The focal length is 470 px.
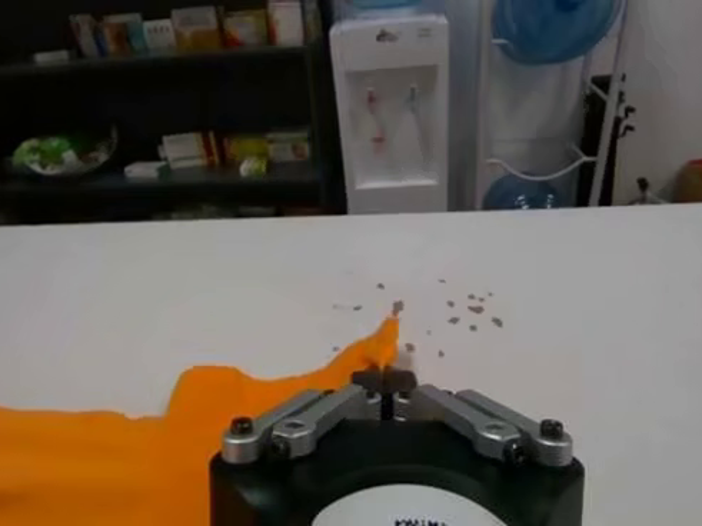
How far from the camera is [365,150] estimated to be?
1.339 m

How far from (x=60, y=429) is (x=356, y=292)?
0.675 feet

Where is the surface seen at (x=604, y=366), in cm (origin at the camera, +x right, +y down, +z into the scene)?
(14.8, 6.0, 26.9)

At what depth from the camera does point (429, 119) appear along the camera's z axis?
127.2 centimetres

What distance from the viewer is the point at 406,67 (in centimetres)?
119.9

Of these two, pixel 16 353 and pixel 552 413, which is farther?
pixel 16 353

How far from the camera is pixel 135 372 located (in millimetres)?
307

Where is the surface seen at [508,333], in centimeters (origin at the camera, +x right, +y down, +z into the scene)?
(10.2, 4.6, 30.1)

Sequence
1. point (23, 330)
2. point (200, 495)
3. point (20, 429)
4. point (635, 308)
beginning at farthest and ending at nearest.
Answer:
point (23, 330), point (635, 308), point (20, 429), point (200, 495)

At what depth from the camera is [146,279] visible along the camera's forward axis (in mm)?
404

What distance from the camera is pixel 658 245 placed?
1.206 feet

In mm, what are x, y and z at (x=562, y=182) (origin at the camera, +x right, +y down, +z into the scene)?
(673, -257, 1473)

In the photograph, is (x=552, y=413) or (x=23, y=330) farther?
(x=23, y=330)

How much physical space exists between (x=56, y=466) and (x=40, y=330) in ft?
0.483

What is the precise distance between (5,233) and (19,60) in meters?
1.498

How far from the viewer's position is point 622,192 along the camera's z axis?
5.488ft

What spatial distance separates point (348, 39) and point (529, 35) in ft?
1.430

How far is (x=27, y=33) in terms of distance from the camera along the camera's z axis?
1.637 m

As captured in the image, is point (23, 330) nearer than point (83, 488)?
No

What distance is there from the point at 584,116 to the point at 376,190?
2.450ft

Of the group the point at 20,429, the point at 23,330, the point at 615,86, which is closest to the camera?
the point at 20,429

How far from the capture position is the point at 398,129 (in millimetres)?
1302

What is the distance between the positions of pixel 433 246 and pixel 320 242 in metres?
0.102
